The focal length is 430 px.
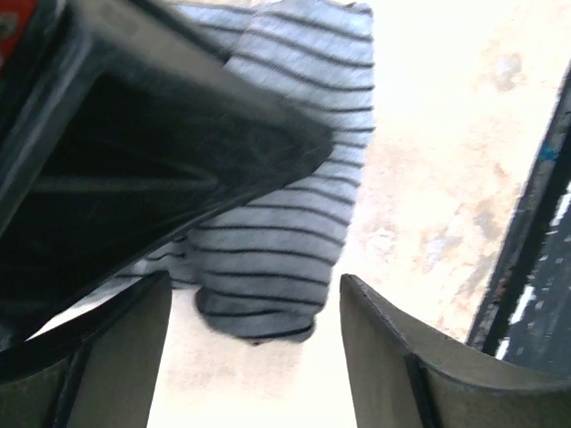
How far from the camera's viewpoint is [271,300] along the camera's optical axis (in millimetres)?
130

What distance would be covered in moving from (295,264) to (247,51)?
65mm

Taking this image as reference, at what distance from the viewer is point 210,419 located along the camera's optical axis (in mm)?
182

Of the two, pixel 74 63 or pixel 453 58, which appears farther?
pixel 453 58

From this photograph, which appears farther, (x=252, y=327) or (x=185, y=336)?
(x=185, y=336)

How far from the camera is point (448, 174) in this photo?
6.35 inches

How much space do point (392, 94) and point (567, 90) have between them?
0.221 ft

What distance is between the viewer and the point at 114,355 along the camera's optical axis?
96mm

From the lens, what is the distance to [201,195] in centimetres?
9.7

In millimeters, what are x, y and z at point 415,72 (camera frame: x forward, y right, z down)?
(146, 44, -48)

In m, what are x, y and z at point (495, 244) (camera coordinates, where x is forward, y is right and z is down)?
(0.175, 0.085, 0.013)

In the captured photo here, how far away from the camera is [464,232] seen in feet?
0.561

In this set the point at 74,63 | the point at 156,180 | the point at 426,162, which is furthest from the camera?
the point at 426,162

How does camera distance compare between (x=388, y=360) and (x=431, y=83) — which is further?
(x=431, y=83)

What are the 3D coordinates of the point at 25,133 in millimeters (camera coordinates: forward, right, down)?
(52, -32, -10)

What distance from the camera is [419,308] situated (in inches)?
7.09

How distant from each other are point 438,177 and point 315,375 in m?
0.096

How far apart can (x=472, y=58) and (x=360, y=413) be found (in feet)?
0.393

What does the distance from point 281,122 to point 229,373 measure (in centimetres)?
11.9

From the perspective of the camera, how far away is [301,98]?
12.6 centimetres

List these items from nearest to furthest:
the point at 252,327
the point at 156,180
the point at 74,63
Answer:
the point at 74,63 → the point at 156,180 → the point at 252,327

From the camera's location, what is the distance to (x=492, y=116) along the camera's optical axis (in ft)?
0.513

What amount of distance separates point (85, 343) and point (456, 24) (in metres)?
0.144
